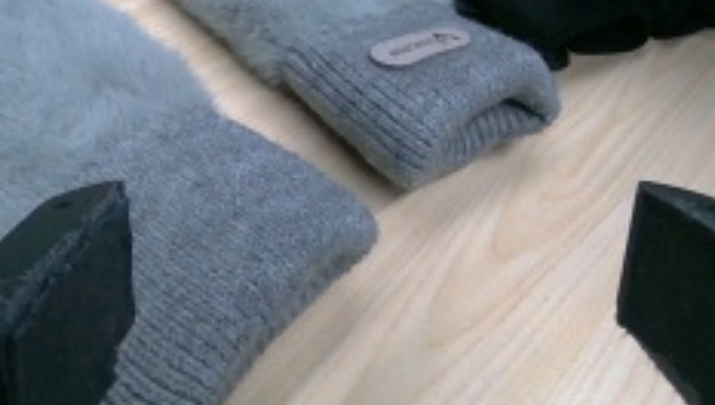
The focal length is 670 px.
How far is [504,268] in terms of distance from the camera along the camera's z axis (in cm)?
21.2

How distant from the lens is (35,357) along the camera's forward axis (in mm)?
67

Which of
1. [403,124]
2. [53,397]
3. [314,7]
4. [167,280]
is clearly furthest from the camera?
[314,7]

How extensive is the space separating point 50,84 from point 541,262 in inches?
6.11

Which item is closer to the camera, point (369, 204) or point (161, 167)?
point (161, 167)

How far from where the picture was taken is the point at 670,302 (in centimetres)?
9.1

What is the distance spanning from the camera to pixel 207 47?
238mm

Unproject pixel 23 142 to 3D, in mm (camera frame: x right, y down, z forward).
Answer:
(-82, -15, 157)

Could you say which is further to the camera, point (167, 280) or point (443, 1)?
point (443, 1)

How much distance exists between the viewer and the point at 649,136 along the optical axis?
27.9cm

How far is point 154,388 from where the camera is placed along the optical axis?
132 millimetres

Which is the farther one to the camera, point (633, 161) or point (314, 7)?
point (633, 161)

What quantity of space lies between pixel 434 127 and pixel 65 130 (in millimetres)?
101

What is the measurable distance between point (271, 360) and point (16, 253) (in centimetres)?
10.5

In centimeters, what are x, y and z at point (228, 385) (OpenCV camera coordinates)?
(-2.8, 3.9, 14.4)

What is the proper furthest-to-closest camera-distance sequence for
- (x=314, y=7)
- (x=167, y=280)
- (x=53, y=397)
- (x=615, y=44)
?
(x=615, y=44) → (x=314, y=7) → (x=167, y=280) → (x=53, y=397)

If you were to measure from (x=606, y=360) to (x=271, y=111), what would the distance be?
13.1 centimetres

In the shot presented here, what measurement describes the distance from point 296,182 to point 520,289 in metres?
0.082

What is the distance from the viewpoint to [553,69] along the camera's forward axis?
0.945ft

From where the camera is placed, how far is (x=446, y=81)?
201 mm

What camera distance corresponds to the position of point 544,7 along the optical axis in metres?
0.289

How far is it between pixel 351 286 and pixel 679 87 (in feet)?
0.679

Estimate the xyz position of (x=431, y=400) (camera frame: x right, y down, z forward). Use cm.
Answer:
(1.9, 5.1, 17.6)
